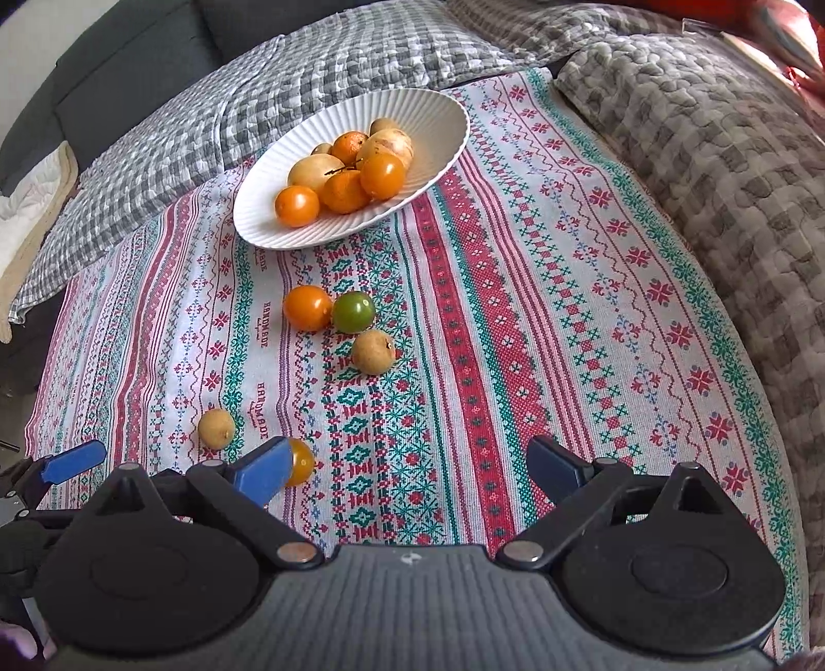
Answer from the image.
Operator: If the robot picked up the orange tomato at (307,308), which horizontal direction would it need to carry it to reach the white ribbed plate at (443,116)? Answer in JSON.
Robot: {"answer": "right"}
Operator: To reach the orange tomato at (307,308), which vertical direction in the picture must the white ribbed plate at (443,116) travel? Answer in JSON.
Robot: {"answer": "down"}
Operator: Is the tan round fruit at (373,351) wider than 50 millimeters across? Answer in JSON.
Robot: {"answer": false}
